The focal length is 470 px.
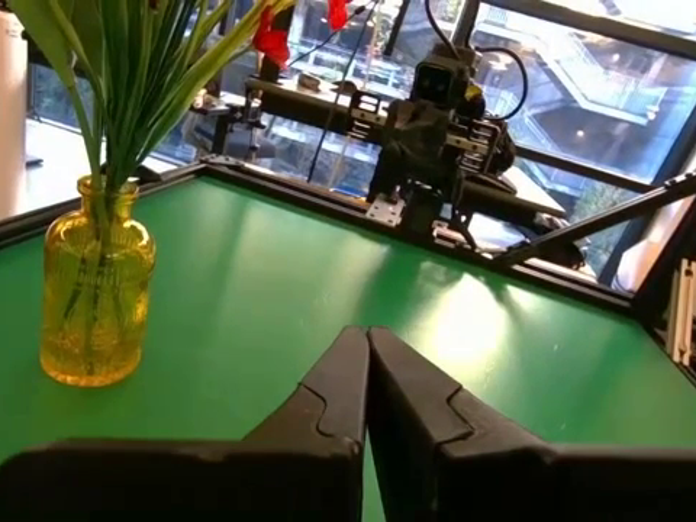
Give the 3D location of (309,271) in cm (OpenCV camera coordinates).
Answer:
(-4.6, 1.3, 54.6)

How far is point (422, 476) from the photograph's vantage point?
0.061 m

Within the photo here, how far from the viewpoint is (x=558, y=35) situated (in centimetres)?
308.8

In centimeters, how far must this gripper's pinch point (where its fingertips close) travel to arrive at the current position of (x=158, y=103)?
17.1

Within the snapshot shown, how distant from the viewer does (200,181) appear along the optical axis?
0.718 metres

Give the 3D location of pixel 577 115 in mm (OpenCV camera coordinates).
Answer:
(1522, -970, 3233)

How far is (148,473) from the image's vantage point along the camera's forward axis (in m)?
0.033

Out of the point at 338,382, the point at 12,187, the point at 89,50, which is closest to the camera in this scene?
the point at 338,382

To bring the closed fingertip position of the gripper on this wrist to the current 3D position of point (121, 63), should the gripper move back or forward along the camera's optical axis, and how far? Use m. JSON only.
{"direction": "forward", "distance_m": 0.096}

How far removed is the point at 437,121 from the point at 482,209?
53.8 centimetres

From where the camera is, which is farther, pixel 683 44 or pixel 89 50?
pixel 683 44

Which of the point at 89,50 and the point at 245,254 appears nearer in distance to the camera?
the point at 89,50

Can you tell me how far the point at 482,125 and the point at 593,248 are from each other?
3164 mm

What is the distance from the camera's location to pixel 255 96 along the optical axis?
1092 millimetres

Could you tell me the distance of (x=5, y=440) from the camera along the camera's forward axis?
0.783ft

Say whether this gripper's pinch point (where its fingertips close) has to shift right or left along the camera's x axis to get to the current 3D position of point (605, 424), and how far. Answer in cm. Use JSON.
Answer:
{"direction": "right", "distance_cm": 23.3}

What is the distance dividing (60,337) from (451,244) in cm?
58.5

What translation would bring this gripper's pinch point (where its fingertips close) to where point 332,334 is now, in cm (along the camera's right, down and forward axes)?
(-1.7, 4.8, 32.9)

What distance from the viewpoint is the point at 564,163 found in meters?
3.325

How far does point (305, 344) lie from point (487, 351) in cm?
20.7

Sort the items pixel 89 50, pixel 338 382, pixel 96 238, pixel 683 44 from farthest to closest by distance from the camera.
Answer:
pixel 683 44
pixel 96 238
pixel 89 50
pixel 338 382

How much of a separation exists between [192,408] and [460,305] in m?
0.375

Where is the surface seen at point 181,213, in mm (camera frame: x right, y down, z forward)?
(-212, -60, 583)

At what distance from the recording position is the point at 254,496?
35 mm

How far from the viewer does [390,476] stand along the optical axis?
76mm

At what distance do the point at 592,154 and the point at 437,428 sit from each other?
370.5cm
